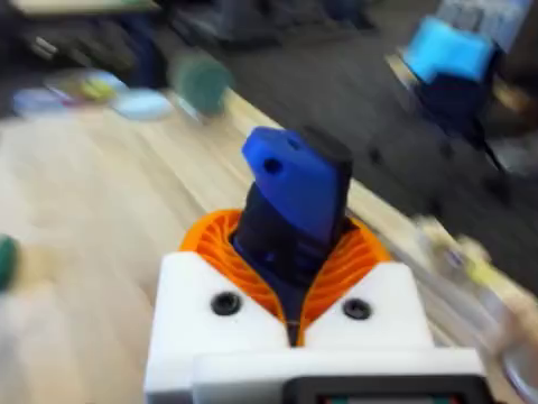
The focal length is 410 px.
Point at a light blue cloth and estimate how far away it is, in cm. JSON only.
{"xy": [451, 51], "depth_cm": 173.1}
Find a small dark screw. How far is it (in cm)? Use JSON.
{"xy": [358, 310], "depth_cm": 12.3}
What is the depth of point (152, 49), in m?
2.351
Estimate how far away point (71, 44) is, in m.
2.271
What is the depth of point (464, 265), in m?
0.484
